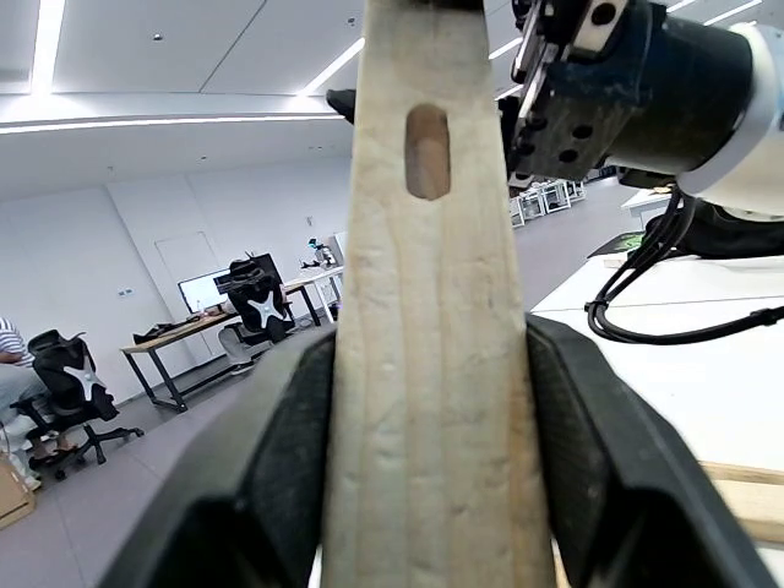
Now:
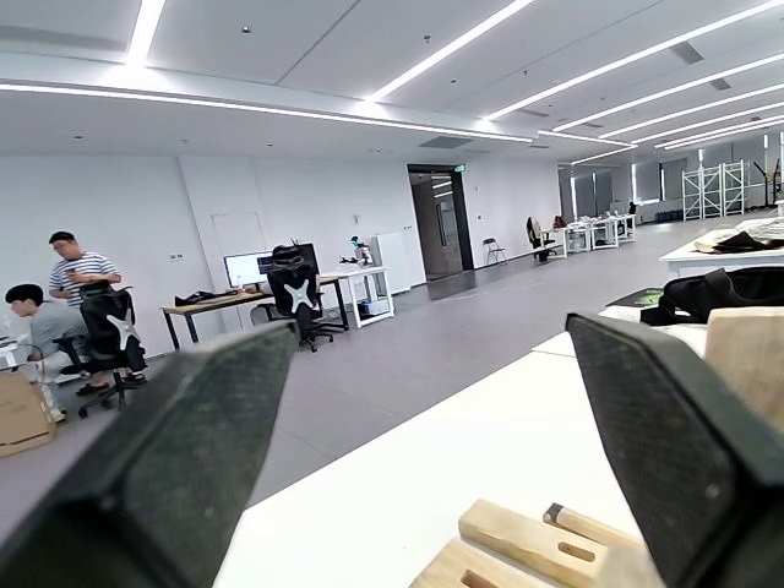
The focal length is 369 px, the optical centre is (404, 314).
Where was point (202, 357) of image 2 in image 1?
moved
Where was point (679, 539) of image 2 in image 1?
on the gripper
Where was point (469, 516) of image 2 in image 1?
hidden
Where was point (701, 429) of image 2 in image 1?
on the gripper
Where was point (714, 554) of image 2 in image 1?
on the gripper
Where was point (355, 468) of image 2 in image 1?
hidden
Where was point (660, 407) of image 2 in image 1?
on the gripper
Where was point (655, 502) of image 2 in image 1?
on the gripper
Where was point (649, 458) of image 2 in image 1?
on the gripper
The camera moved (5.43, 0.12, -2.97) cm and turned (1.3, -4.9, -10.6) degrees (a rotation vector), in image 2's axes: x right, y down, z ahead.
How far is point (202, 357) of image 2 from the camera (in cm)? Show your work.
Match in image 1: it moved, so can't triangulate
Estimated depth ≈ 6.5 cm
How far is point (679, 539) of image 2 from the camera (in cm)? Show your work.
Match in image 1: it moves with the camera, so can't triangulate
Estimated depth ≈ 5.7 cm
